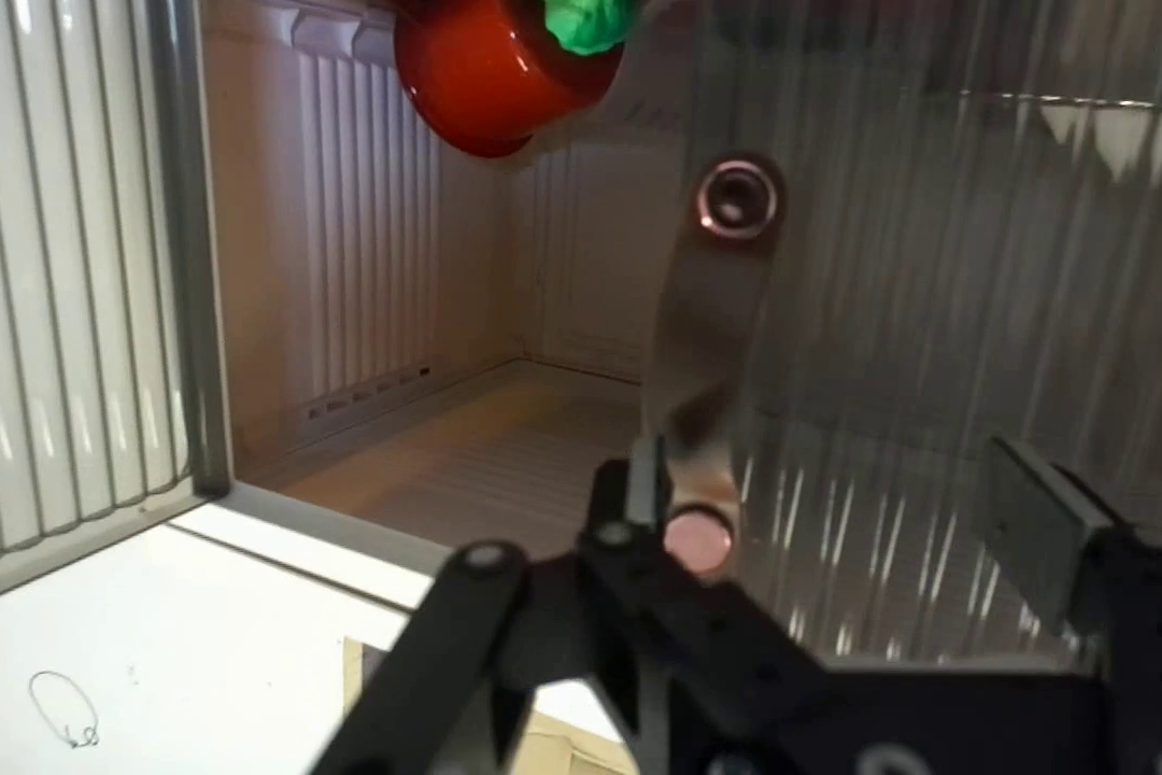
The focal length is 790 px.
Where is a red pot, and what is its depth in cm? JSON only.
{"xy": [492, 75], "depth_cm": 37.9}
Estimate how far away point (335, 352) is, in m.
0.407
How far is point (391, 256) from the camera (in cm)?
43.4
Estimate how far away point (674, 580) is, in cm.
10.8
